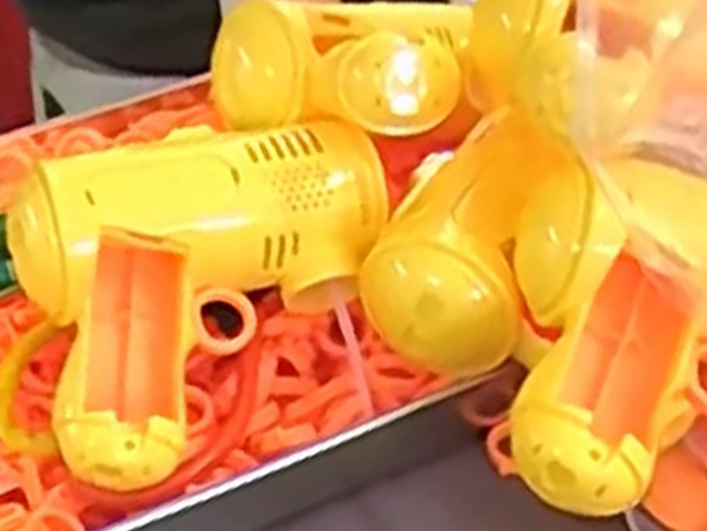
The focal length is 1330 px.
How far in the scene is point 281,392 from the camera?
499 millimetres

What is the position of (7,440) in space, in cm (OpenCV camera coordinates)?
(-12.1, 6.1, 46.2)

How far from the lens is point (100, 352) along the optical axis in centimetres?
45.5

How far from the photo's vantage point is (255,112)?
508 millimetres

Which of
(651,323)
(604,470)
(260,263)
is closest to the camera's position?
(604,470)

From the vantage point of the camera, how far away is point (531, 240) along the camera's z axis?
434 mm

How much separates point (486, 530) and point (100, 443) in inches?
5.83

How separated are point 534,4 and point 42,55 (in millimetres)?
908

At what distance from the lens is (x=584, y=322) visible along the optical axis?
415mm

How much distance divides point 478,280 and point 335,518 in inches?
4.30

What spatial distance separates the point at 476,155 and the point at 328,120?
6.2 centimetres

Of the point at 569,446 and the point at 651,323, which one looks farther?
the point at 651,323

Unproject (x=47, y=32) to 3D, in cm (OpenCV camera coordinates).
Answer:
(-28.8, -21.9, 123.7)

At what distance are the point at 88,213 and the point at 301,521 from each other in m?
0.139

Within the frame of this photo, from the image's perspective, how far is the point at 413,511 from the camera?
494 millimetres

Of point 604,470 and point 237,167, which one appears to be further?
point 237,167

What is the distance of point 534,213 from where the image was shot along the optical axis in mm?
437

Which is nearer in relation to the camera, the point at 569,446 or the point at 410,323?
the point at 569,446

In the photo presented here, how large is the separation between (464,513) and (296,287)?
105mm

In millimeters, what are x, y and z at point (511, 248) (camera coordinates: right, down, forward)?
(53, -6, 446)

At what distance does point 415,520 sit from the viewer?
0.492 m

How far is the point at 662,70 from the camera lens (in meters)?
0.447

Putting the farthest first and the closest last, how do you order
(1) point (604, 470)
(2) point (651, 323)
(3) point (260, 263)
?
(3) point (260, 263), (2) point (651, 323), (1) point (604, 470)
